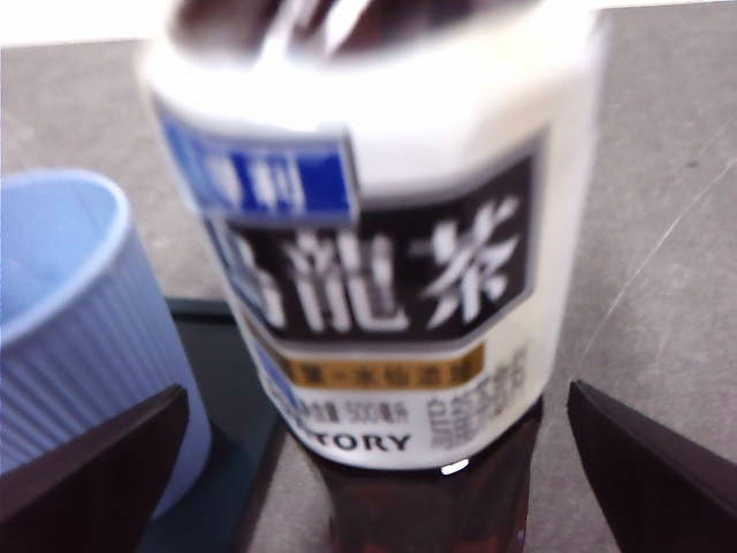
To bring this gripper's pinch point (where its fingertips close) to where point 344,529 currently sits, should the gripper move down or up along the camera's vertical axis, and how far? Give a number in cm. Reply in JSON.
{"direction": "down", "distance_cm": 3.5}

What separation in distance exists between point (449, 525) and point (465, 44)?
0.327 feet

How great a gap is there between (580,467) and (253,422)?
0.12 meters

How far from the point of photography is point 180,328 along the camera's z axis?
25.6cm

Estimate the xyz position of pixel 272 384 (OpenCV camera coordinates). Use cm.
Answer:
(-1.9, 2.0, 9.3)

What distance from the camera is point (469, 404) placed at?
0.09 metres

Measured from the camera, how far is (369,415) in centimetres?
8.6

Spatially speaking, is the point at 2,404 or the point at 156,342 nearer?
the point at 2,404

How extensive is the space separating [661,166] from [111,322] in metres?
0.31

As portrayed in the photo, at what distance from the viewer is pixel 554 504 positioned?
0.18 m

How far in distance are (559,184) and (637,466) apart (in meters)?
0.05

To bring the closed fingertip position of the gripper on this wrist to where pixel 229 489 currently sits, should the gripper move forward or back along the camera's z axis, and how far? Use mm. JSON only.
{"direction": "forward", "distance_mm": 66}

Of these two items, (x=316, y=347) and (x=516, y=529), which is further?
(x=516, y=529)

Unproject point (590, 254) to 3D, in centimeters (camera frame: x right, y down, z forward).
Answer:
(10.9, -1.1, 26.8)

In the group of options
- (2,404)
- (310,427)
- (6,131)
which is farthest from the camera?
(6,131)

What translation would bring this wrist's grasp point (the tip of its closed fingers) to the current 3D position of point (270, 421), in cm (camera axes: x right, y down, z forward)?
(-4.4, 2.9, 8.5)

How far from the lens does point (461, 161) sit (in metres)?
0.06

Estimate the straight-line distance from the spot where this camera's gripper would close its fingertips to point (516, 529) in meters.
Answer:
0.06

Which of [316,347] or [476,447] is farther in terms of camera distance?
[476,447]

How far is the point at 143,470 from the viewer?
10.3 cm

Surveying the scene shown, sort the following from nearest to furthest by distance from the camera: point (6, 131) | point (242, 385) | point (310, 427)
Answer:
point (310, 427) < point (242, 385) < point (6, 131)

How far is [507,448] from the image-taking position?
10.9cm

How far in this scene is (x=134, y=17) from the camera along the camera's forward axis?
579 mm

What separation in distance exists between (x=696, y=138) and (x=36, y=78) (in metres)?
0.60

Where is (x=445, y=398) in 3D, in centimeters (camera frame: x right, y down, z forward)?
(1.1, 2.0, 8.4)

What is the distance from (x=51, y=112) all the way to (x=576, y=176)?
0.51 m

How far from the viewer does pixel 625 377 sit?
0.21 m
